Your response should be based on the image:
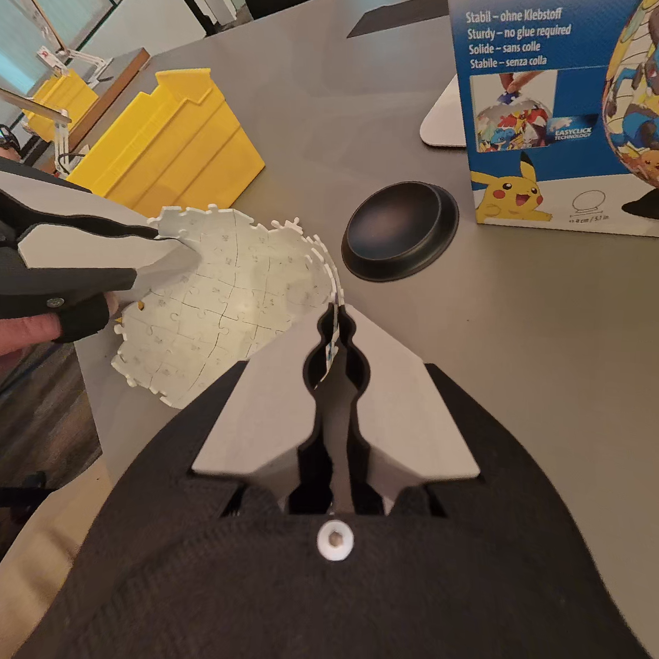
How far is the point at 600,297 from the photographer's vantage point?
0.148 metres

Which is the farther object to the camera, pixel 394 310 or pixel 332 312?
pixel 394 310

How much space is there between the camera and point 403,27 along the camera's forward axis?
36.0cm

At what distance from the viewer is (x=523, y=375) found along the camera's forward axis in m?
0.150

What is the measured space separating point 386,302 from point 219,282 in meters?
0.121

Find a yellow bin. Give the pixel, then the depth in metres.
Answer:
[172,145], 0.307 metres

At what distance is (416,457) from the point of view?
0.217ft

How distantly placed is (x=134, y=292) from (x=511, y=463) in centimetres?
20.4

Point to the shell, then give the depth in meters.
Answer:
[229, 295], 0.221 meters

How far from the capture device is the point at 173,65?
0.972 meters

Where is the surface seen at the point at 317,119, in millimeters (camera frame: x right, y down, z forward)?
(-13, -253, 367)

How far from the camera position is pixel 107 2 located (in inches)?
134.60

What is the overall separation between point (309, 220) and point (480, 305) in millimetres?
183

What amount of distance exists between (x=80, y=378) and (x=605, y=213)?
96.80 inches

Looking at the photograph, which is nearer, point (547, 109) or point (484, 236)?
point (547, 109)

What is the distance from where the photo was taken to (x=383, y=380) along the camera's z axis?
0.287 feet

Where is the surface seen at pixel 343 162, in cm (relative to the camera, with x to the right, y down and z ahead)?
(1.5, -16.8, 30.6)

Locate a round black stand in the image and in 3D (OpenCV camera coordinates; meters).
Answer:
(398, 234), at (0.050, -0.067, 0.213)

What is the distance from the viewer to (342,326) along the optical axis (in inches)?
4.91

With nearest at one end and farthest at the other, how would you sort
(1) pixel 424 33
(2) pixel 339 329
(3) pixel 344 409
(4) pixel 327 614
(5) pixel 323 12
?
(4) pixel 327 614 → (2) pixel 339 329 → (3) pixel 344 409 → (1) pixel 424 33 → (5) pixel 323 12
